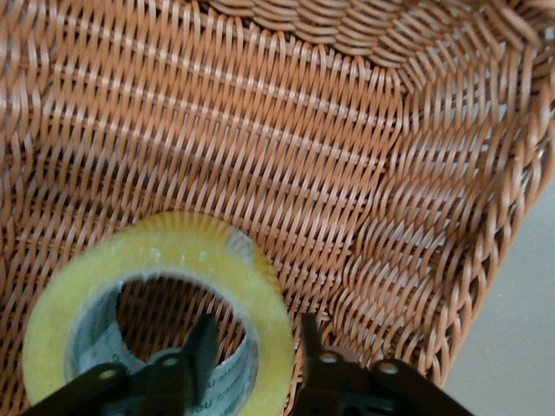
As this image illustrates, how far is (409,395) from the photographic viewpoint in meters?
0.10

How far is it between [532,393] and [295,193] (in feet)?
0.69

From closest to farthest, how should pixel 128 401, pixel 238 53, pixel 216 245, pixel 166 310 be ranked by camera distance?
1. pixel 128 401
2. pixel 216 245
3. pixel 238 53
4. pixel 166 310

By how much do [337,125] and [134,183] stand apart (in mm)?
107

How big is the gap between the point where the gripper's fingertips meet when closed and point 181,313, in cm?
4.7

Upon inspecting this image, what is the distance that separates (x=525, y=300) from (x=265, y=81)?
20.4cm

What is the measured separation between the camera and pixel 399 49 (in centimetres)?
15.6

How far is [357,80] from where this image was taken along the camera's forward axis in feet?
0.56

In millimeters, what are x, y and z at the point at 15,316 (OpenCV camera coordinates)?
(-137, 56, 172)

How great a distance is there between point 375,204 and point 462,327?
6.9 centimetres

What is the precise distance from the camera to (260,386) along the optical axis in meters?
0.14

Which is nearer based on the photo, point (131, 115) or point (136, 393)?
point (136, 393)

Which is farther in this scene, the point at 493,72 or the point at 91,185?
the point at 91,185

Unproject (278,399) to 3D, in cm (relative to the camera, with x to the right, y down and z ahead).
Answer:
(0.0, 8.2, 14.3)

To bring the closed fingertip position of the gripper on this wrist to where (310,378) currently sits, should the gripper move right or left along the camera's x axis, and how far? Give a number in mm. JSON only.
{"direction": "right", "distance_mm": 20}

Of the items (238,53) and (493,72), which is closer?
(493,72)

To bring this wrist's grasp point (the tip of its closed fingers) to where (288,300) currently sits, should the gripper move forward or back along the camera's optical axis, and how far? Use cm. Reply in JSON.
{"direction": "forward", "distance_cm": 2.1}

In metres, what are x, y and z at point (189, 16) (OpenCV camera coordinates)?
(-0.042, -0.090, 0.156)

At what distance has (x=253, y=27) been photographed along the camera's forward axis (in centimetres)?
16.0

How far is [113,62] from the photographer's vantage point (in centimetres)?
15.7

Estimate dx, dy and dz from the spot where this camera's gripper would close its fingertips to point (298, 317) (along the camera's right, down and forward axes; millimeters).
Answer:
(21, 0, 23)

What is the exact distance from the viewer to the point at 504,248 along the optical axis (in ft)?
0.42

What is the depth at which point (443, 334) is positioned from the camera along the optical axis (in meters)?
0.14

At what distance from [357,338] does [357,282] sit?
27mm

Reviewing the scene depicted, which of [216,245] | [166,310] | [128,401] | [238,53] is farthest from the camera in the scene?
[166,310]

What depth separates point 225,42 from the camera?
0.16m

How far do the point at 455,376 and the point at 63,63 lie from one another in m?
0.28
